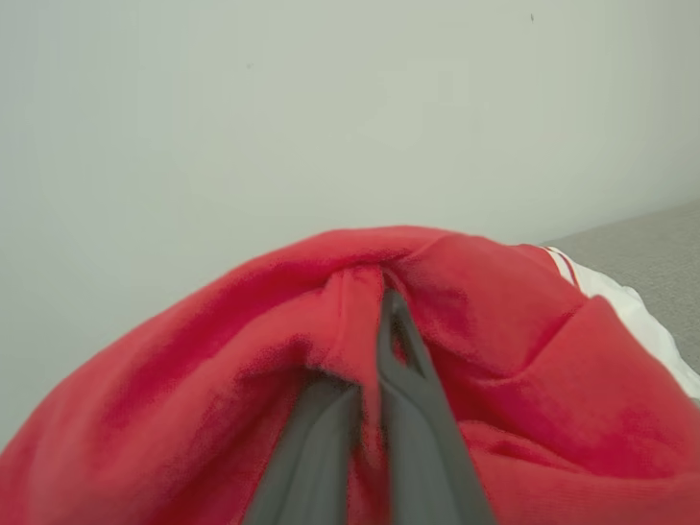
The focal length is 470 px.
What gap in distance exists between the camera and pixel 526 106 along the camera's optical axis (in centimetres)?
60.3

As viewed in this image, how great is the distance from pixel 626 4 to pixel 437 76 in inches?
9.29

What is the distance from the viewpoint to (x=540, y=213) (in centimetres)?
67.4

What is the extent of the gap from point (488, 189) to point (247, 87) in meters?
0.332

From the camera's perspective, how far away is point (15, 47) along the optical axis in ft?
1.623

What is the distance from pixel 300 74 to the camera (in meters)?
0.554

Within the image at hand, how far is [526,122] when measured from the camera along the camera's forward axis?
2.007ft

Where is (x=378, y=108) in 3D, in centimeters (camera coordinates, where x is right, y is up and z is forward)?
(3.5, 18.3, 58.3)

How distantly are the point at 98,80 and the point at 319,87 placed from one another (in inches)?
9.46

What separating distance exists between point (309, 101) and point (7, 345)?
19.89 inches

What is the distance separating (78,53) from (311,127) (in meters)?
0.259

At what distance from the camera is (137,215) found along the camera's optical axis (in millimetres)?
583

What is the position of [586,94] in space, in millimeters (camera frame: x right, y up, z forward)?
(295, 209, 606)

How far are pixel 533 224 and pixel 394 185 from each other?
21.3 centimetres

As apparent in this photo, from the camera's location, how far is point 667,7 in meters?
0.577

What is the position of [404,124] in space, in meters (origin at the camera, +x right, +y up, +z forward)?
(0.068, 0.169, 0.596)

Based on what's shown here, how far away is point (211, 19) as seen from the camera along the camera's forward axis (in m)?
0.518

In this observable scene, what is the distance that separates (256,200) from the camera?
0.603 m
